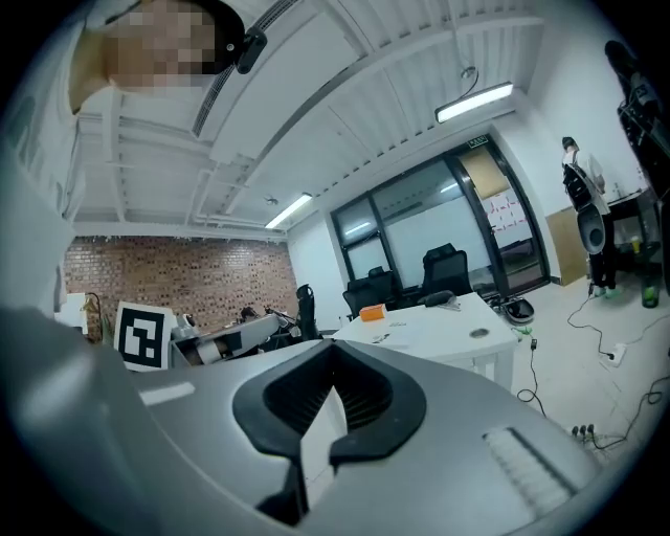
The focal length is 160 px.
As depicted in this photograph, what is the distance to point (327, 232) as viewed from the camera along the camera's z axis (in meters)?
3.240

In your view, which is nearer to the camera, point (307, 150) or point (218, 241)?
point (307, 150)

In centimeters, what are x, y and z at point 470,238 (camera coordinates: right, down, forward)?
(215.3, -36.0, 207.6)

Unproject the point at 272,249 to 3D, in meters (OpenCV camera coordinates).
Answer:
(-1.518, -0.258, 3.575)

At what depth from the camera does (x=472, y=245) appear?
6.760ft

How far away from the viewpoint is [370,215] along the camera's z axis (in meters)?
3.071

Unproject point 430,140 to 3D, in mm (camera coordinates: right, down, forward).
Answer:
(1499, -1910, 1930)

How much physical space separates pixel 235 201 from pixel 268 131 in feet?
4.747

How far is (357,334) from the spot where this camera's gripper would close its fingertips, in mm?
744

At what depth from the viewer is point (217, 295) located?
2320 mm

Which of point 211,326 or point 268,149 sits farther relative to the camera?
point 211,326

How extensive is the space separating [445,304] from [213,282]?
10.460ft

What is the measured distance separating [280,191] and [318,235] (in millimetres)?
1201

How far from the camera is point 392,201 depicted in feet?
9.228

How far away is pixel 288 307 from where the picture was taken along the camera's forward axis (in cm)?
335.6

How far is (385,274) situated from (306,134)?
247.7 centimetres

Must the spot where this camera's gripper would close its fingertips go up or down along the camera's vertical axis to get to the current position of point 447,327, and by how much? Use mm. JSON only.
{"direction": "down", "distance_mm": 200}

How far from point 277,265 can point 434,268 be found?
314.5 centimetres

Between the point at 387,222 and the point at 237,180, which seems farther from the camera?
the point at 387,222

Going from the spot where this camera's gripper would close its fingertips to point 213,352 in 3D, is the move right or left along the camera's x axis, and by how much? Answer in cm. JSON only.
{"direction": "left", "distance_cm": 12.3}

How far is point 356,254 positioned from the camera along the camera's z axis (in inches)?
128.33

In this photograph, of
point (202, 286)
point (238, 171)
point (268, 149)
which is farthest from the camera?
point (202, 286)

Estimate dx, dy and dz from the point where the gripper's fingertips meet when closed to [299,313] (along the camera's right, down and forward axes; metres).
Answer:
(-0.391, 0.520, 1.522)

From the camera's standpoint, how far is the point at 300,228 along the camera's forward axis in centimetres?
367.1

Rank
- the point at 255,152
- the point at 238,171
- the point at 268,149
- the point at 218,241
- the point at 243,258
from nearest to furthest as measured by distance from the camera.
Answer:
the point at 255,152, the point at 268,149, the point at 238,171, the point at 218,241, the point at 243,258

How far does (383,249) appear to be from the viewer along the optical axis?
2876mm

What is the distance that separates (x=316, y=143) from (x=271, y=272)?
266.1cm
